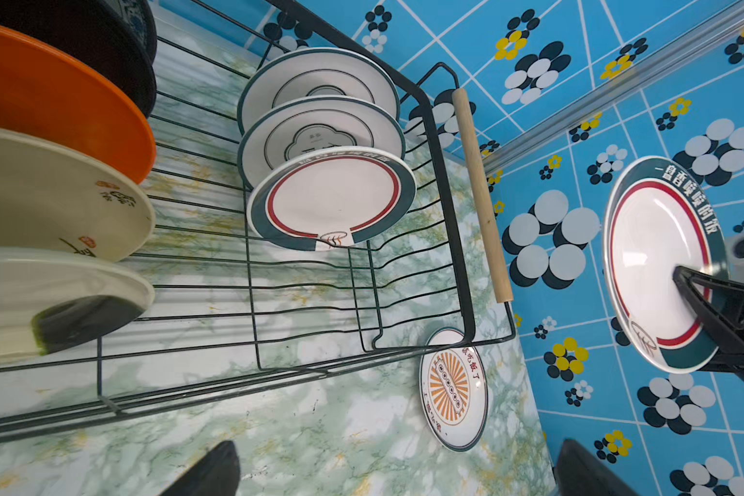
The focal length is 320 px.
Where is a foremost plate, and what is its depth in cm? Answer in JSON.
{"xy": [332, 198], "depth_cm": 35.9}
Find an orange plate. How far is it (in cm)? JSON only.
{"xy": [41, 93], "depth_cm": 19.0}
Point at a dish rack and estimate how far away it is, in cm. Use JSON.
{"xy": [361, 328], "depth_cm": 44.8}
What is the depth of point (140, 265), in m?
0.291
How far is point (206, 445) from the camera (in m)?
0.290
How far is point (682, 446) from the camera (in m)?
0.606
